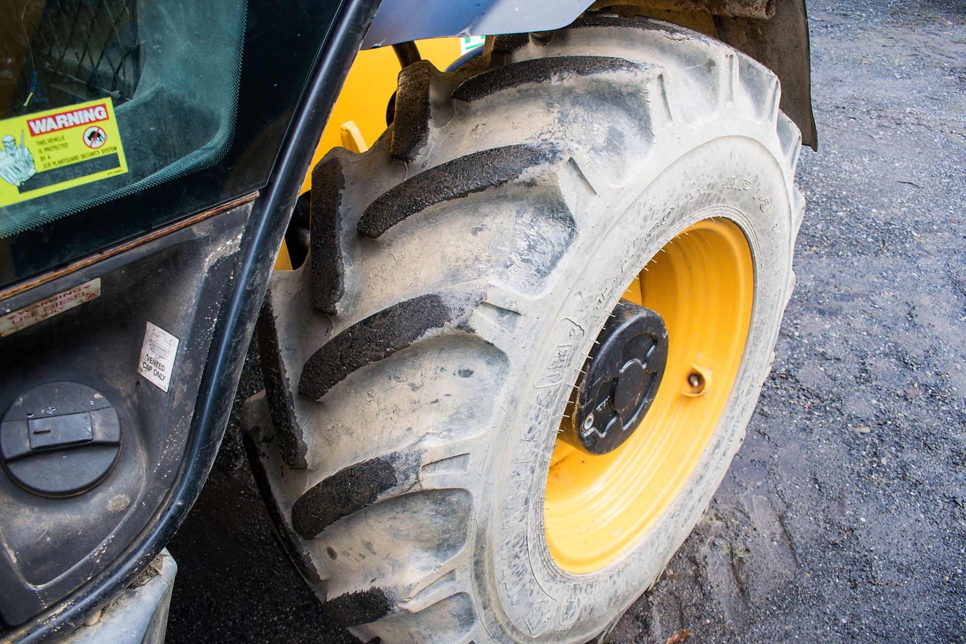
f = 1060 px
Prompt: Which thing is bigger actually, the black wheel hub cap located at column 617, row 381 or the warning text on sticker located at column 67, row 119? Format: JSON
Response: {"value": "black wheel hub cap"}

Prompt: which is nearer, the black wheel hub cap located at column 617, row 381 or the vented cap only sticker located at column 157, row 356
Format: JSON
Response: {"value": "vented cap only sticker"}

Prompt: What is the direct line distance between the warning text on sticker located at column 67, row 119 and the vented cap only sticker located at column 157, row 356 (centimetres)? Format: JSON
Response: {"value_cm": 25.9}

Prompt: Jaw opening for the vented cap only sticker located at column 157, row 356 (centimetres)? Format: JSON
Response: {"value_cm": 3.8}

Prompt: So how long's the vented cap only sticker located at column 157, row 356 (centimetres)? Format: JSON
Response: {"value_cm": 6.6}

